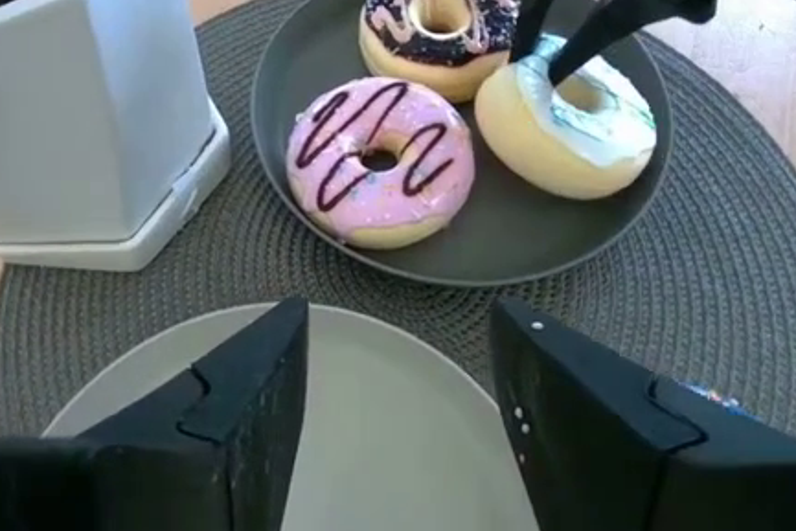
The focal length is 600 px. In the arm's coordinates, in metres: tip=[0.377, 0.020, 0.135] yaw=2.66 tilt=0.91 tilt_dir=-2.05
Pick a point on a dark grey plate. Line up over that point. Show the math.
Dark grey plate: at (475, 245)
Going straight down, the gripper lands at: (359, 461)
Error right in the picture ≈ 0.053 m
Error up in the picture ≈ 0.089 m
Picture right, in the arm's axes = (cos(yaw), sin(yaw)) = (cos(2.66), sin(2.66)) = (-0.886, 0.463)
Picture up, in the arm's axes = (-sin(yaw), cos(yaw)) = (-0.463, -0.886)
Move = error right · picture right + error up · picture up = 0.053 · (-0.886, 0.463) + 0.089 · (-0.463, -0.886) = (-0.088, -0.054) m
Target = tip + move = (0.377, 0.020) + (-0.088, -0.054) = (0.289, -0.034) m
Distance to move = √((-0.088)² + (-0.054)²) = 0.103 m
Already lined up (within 0.02 m)? 0.103 ≥ 0.02, so no
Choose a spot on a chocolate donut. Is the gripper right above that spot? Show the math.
Chocolate donut: at (432, 11)
Going straight down, the gripper lands at: (359, 461)
Error right in the picture ≈ 0.041 m
Error up in the picture ≈ 0.207 m
Picture right, in the arm's axes = (cos(yaw), sin(yaw)) = (cos(2.66), sin(2.66)) = (-0.886, 0.463)
Picture up, in the arm's axes = (-sin(yaw), cos(yaw)) = (-0.463, -0.886)
Move = error right · picture right + error up · picture up = 0.041 · (-0.886, 0.463) + 0.207 · (-0.463, -0.886) = (-0.132, -0.164) m
Target = tip + move = (0.377, 0.020) + (-0.132, -0.164) = (0.245, -0.144) m
Distance to move = √((-0.132)² + (-0.164)²) = 0.211 m
Lined up (within 0.02 m)? 0.211 ≥ 0.02, so no
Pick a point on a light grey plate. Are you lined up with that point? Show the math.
Light grey plate: at (363, 383)
Going straight down, the gripper lands at: (359, 461)
Error right in the picture ≈ 0.002 m
Error up in the picture ≈ 0.028 m
Picture right, in the arm's axes = (cos(yaw), sin(yaw)) = (cos(2.66), sin(2.66)) = (-0.886, 0.463)
Picture up, in the arm's axes = (-sin(yaw), cos(yaw)) = (-0.463, -0.886)
Move = error right · picture right + error up · picture up = 0.002 · (-0.886, 0.463) + 0.028 · (-0.463, -0.886) = (-0.015, -0.024) m
Target = tip + move = (0.377, 0.020) + (-0.015, -0.024) = (0.362, -0.004) m
Distance to move = √((-0.015)² + (-0.024)²) = 0.028 m
Lined up (within 0.02 m)? 0.028 ≥ 0.02, so no
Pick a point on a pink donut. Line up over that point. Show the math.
Pink donut: at (379, 162)
Going straight down, the gripper lands at: (359, 461)
Error right in the picture ≈ 0.011 m
Error up in the picture ≈ 0.120 m
Picture right, in the arm's axes = (cos(yaw), sin(yaw)) = (cos(2.66), sin(2.66)) = (-0.886, 0.463)
Picture up, in the arm's axes = (-sin(yaw), cos(yaw)) = (-0.463, -0.886)
Move = error right · picture right + error up · picture up = 0.011 · (-0.886, 0.463) + 0.120 · (-0.463, -0.886) = (-0.065, -0.101) m
Target = tip + move = (0.377, 0.020) + (-0.065, -0.101) = (0.312, -0.081) m
Distance to move = √((-0.065)² + (-0.101)²) = 0.120 m
Already lined up (within 0.02 m)? 0.120 ≥ 0.02, so no
